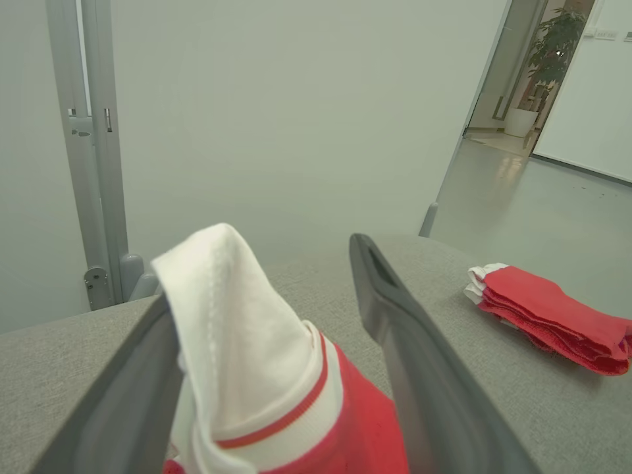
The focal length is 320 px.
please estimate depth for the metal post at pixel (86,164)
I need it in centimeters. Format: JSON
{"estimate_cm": 44.6}
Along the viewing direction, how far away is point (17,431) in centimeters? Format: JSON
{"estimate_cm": 17.7}
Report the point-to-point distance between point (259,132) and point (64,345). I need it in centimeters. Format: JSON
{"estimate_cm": 48.5}
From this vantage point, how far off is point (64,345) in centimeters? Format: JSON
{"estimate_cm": 24.8}
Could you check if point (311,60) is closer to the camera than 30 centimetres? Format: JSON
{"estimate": false}
